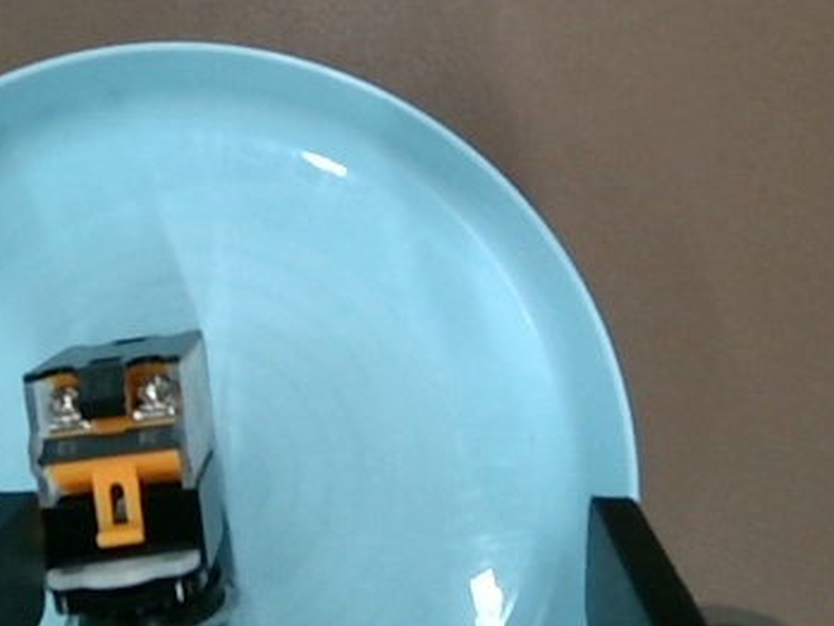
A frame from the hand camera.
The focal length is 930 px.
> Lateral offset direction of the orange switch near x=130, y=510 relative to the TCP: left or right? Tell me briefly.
From what I can see, left.
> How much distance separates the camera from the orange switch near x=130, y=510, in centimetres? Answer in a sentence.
The orange switch near x=130, y=510 sits about 17 centimeters away.
